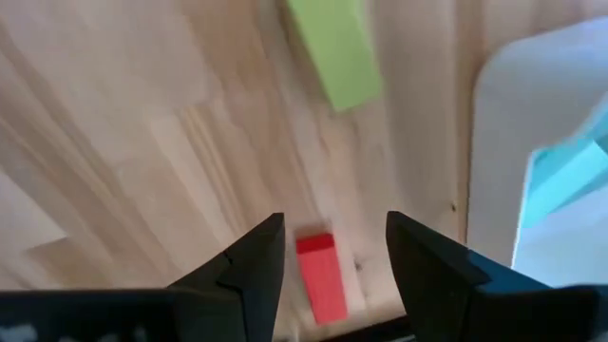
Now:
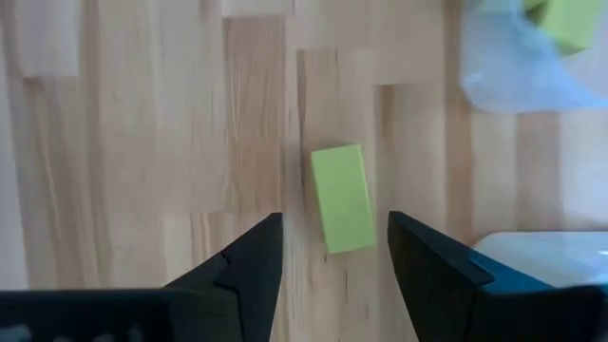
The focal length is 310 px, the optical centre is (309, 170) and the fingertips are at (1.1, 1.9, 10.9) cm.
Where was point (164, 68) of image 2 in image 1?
out of view
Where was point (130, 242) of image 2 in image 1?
[127, 154]
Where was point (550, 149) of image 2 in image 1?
out of view
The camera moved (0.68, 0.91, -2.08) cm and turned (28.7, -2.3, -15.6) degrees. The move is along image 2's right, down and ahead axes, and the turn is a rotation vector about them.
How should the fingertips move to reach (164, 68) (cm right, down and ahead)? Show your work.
Match in image 1: out of view, so can't triangulate
Estimated depth ≈ 18.6 cm
Right of the camera = (x - centre x) · depth / focal length = (164 - 309) · 18.6 / 310 = -8.7 cm
Down from the camera = (y - centre y) · depth / focal length = (68 - 170) · 18.6 / 310 = -6.1 cm
From the fingertips = (right, down, depth) - fingertips = (-8.7, -6.1, 18.6) - (1.1, 1.9, 10.9) = (-9.8, -8.0, 7.7) cm
Between the fingers? no
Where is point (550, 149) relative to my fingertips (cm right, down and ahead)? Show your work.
Match in image 1: out of view, so can't triangulate
Estimated depth ≈ 19.4 cm
Right of the camera ≈ 15.3 cm
Down from the camera ≈ -1.4 cm
From the fingertips = (right, down, depth) - fingertips = (15.3, -1.4, 19.4) - (1.1, 1.9, 10.9) = (14.2, -3.3, 8.5) cm
Between the fingers? no
